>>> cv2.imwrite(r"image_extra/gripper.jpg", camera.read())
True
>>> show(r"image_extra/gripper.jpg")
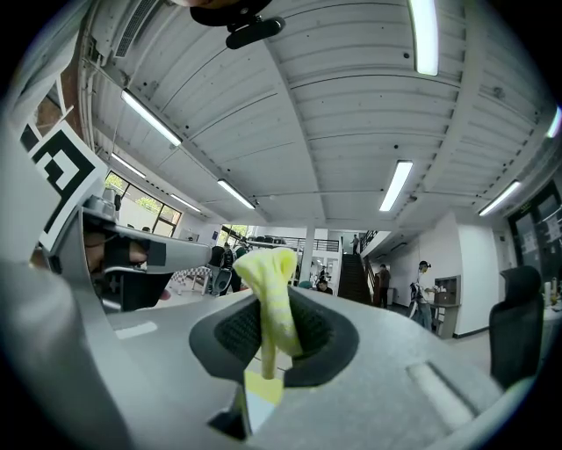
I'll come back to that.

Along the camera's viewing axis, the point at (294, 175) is 2.41 meters out.
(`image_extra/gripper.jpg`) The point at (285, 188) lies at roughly 2.87 meters from the camera.
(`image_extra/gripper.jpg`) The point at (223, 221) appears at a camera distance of 5.02 meters.
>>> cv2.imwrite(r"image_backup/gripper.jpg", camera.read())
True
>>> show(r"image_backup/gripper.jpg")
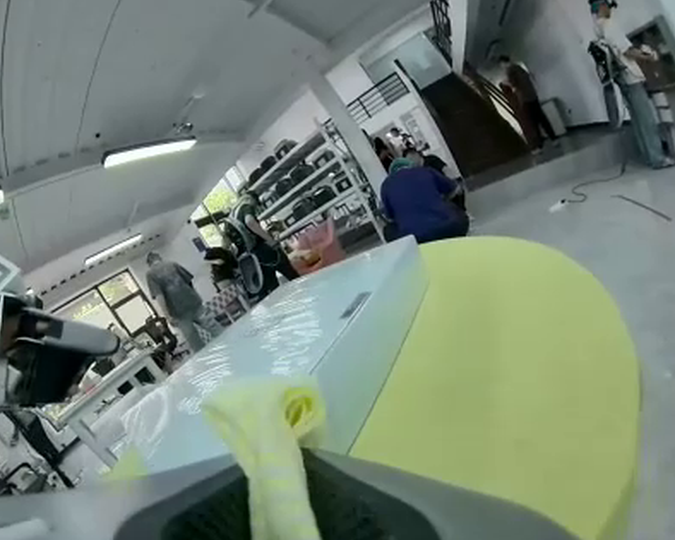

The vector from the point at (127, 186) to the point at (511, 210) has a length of 4.80 meters.
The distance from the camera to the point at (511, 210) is 2.76 meters.
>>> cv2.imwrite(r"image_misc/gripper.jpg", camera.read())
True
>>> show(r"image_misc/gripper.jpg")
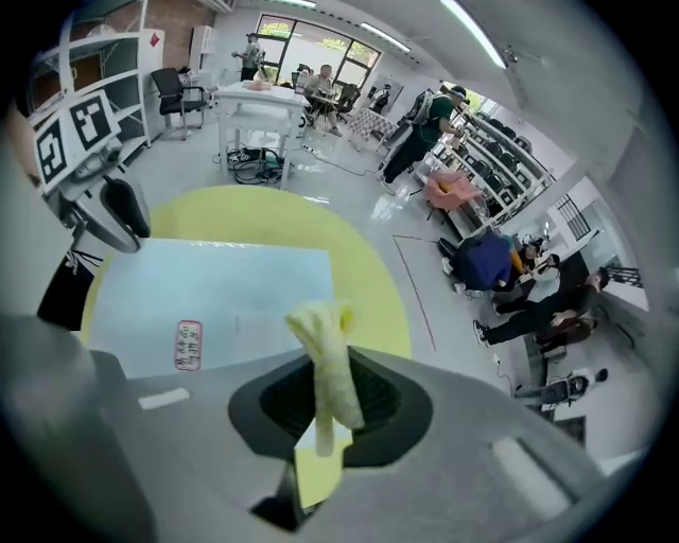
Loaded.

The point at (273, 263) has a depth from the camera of 0.20 meters.
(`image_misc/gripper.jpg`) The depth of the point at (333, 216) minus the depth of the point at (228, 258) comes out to 0.19 meters.
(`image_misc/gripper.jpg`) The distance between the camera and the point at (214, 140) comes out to 1.42 meters.
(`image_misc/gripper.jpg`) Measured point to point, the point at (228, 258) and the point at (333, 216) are 0.25 meters apart.
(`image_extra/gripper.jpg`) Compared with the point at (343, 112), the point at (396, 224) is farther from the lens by 1.70 meters.
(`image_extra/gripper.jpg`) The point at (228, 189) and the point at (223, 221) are 2.70 meters apart.
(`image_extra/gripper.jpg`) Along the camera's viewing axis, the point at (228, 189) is 2.65 meters out.
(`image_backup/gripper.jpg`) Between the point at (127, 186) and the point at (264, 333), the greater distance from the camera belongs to the point at (127, 186).
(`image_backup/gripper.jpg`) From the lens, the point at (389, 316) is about 0.20 meters away.
